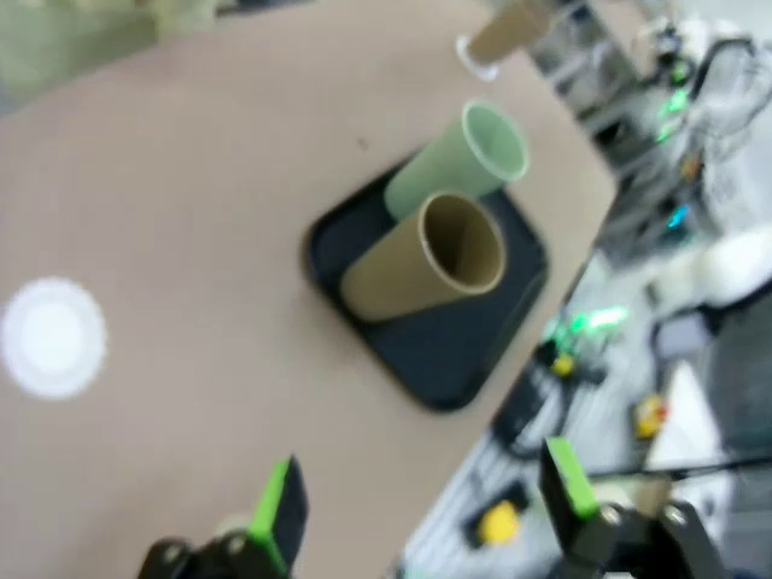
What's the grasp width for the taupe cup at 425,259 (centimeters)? 7 centimeters
